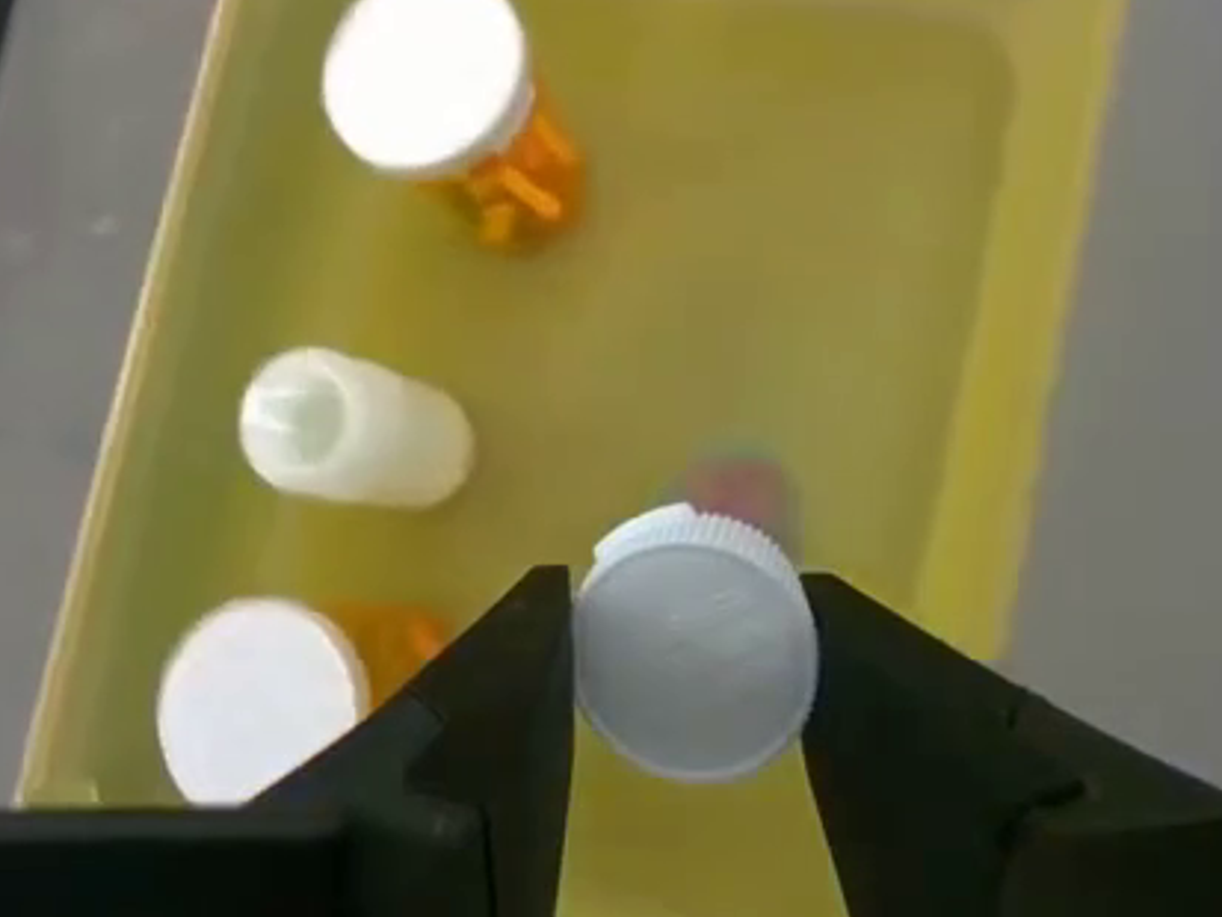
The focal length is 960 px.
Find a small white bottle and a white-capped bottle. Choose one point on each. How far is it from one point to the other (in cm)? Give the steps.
Small white bottle: at (350, 433), depth ~ 21.5 cm
White-capped bottle: at (693, 643), depth ~ 9.6 cm
Offset in the image plane ~ 6.9 cm
Depth offset = 21.5 - 9.6 = 11.9 cm
Straight-line distance = sqrt(offset in the image plane**2 + depth offset**2) = sqrt(6.9**2 + 11.9**2) = 13.8 cm
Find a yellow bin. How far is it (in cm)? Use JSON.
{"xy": [948, 258], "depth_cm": 24.6}
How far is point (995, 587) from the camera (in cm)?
23.7
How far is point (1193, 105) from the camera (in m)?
0.23
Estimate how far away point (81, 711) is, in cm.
27.0
